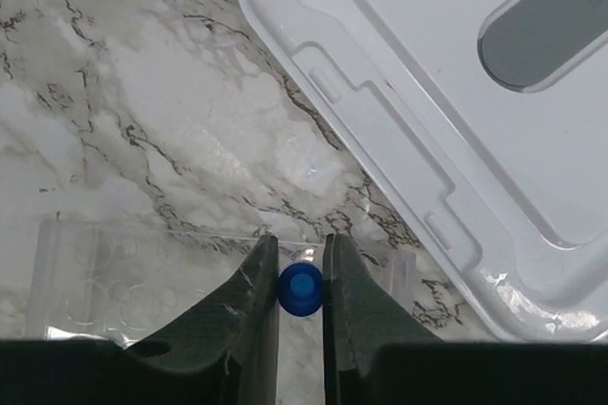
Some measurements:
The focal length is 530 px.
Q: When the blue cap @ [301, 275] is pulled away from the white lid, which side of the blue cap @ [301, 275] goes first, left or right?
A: Left.
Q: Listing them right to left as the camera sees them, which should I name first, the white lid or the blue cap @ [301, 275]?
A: The white lid.
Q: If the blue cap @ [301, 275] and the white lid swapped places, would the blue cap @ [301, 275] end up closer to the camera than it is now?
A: No.
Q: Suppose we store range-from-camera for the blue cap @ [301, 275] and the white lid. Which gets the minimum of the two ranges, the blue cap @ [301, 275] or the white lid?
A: The blue cap.
